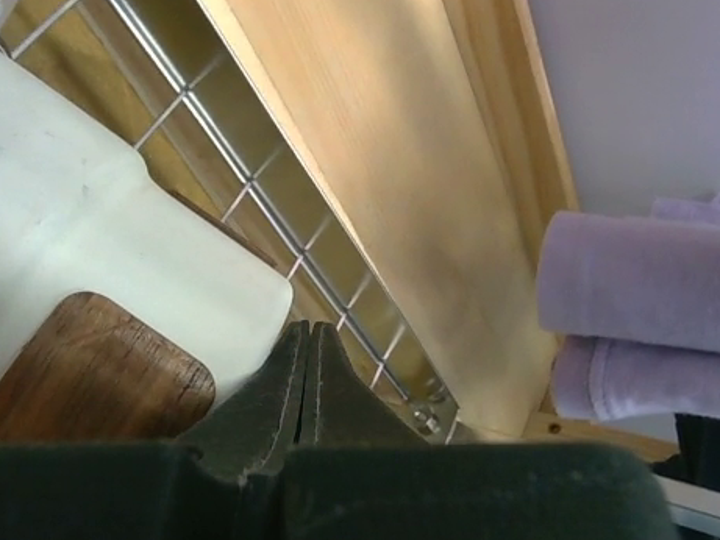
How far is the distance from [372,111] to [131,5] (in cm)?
15.1

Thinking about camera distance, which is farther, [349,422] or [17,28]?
[17,28]

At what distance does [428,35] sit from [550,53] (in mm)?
89

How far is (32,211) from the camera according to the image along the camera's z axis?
0.102 metres

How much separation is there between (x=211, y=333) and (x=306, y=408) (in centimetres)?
3.1

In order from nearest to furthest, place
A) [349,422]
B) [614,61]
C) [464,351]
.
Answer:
[349,422] < [614,61] < [464,351]

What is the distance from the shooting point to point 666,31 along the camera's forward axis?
1.203 feet

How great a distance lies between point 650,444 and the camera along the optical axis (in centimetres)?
45.2

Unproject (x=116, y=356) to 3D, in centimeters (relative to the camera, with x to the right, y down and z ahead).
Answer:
(-4.1, 1.5, 10.2)

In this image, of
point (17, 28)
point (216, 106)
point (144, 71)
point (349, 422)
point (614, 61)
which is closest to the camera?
point (349, 422)

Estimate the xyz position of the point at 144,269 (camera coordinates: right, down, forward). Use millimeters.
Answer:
(-40, 0, 112)

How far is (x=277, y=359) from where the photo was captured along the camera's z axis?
0.115 m

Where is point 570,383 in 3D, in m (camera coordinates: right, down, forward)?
(0.094, 0.051, 0.278)

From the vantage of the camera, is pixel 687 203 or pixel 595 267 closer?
pixel 595 267

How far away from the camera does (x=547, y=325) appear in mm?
277

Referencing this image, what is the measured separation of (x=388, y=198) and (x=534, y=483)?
32.4 cm

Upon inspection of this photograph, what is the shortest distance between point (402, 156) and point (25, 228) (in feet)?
0.918

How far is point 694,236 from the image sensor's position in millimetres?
243

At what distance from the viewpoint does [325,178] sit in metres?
0.307

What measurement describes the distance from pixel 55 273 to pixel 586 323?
21.9 centimetres

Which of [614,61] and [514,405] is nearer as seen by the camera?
[614,61]

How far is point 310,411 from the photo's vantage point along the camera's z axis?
90 mm

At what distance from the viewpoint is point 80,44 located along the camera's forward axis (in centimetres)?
20.5
